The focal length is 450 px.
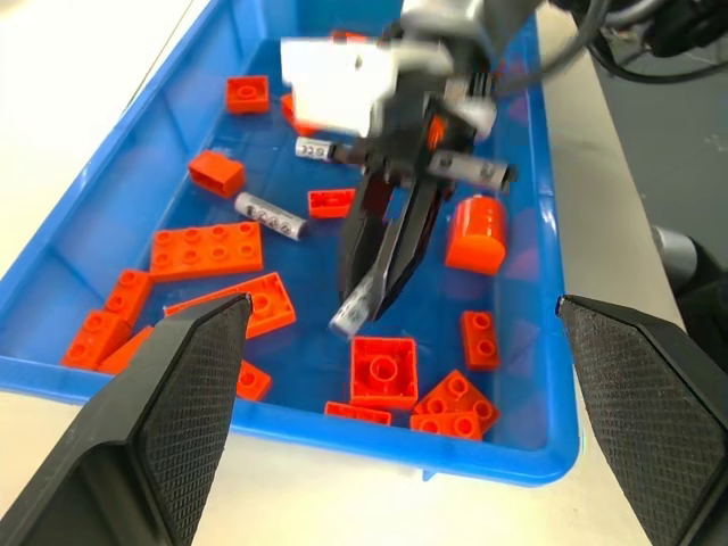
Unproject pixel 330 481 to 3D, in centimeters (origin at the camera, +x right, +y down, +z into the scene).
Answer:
(-1.5, 9.3, 20.1)

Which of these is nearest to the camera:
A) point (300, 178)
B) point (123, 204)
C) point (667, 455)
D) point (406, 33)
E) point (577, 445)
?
point (667, 455)

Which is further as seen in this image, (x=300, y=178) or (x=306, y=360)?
(x=300, y=178)

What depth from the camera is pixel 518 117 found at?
0.27m

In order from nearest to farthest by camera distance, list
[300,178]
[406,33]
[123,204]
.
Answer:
[406,33]
[123,204]
[300,178]

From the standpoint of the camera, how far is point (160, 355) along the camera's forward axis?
0.225 feet

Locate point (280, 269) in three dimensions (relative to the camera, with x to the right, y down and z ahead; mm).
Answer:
(-47, -3, 249)

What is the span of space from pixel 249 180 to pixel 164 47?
0.577ft

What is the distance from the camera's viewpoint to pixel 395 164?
201 millimetres

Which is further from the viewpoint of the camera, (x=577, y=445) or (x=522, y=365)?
(x=522, y=365)

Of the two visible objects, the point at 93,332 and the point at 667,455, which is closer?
the point at 667,455

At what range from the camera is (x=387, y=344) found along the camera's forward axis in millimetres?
205

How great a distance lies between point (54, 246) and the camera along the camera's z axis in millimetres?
189

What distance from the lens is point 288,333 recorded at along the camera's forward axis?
0.745ft

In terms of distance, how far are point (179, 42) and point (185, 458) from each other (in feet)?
0.91

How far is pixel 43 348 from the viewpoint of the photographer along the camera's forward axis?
0.618 ft

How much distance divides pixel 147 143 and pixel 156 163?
0.046 feet

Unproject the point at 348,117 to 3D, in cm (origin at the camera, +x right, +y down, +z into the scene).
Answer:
(-0.6, -5.6, 15.8)

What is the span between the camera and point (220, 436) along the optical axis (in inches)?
3.21

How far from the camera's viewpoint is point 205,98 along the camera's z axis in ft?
0.97

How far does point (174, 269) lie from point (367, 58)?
14.8 cm

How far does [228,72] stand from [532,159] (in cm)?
22.5

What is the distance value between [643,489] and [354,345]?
0.14m
